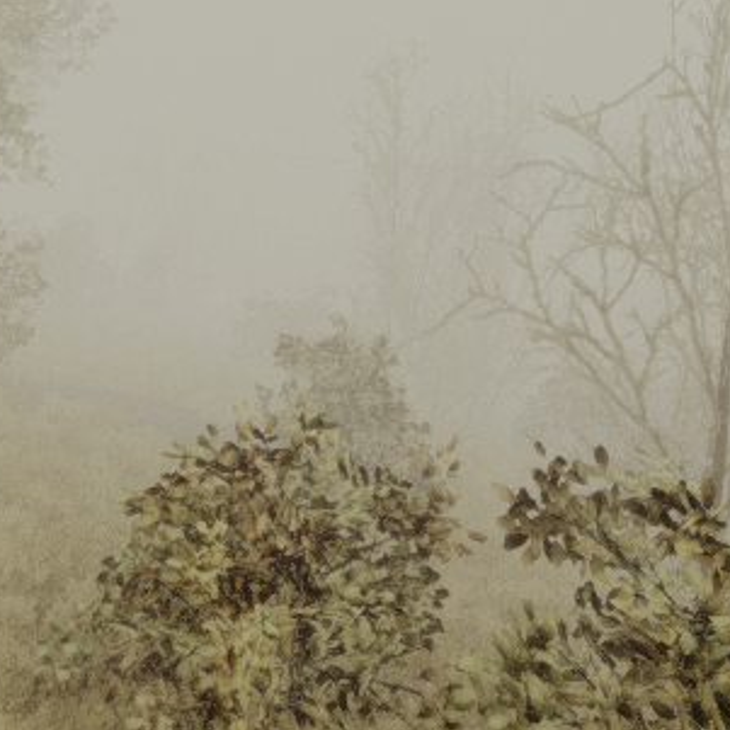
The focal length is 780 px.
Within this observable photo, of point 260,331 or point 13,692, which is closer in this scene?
point 13,692

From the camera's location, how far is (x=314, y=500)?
16.6ft

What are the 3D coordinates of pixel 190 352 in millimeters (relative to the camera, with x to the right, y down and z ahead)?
(-6135, -594, 26837)

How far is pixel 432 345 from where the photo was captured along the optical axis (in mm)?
23877

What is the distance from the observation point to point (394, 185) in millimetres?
19371

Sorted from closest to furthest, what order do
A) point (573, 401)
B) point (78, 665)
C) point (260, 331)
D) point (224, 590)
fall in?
point (224, 590) < point (78, 665) < point (573, 401) < point (260, 331)

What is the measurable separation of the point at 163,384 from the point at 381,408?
9.29 meters

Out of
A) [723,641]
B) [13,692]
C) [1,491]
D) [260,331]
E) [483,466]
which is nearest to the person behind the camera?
[723,641]

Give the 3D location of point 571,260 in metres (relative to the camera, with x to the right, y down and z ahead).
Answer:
(6.29, -3.41, 24.31)

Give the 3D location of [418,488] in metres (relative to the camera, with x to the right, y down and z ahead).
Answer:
(0.75, 1.74, 12.36)

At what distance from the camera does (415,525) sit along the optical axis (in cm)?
409

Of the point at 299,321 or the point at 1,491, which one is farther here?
the point at 299,321

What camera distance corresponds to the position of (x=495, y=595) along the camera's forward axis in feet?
30.7

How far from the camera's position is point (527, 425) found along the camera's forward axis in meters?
24.6

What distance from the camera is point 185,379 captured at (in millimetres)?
20933

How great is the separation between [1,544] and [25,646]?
1.00 meters

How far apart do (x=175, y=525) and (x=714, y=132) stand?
4.85 meters

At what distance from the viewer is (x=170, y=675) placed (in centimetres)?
461

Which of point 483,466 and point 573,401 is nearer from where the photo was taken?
point 483,466

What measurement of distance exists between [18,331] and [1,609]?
839cm

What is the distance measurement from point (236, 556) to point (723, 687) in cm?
214

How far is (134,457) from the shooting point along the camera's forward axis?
11567 mm
